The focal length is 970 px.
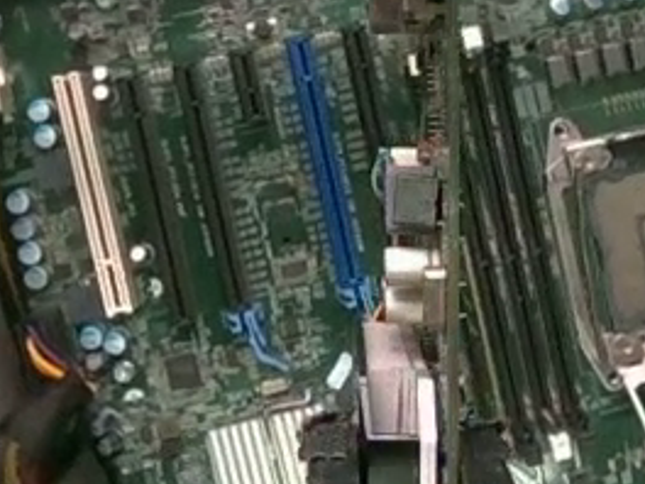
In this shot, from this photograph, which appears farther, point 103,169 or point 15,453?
point 103,169

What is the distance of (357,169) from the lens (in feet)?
1.14

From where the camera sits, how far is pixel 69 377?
299mm

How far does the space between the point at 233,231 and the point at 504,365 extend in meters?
0.11

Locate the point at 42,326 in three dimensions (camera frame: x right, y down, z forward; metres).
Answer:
(-0.094, 0.028, 0.328)

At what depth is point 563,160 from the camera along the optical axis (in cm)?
34.9

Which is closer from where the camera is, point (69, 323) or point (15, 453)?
point (15, 453)

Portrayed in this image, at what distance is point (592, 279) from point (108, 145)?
0.597 feet

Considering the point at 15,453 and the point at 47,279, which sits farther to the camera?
the point at 47,279

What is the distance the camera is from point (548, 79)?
34.3cm

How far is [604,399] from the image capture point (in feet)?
1.17

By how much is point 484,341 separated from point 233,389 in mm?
93

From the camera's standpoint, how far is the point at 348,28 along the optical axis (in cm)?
33.6

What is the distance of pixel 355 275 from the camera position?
345 millimetres

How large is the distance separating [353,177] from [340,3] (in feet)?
0.21

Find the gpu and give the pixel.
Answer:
[404,277]

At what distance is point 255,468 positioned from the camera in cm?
35.1

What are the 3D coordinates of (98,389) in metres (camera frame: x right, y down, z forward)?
(-0.080, 0.052, 0.351)
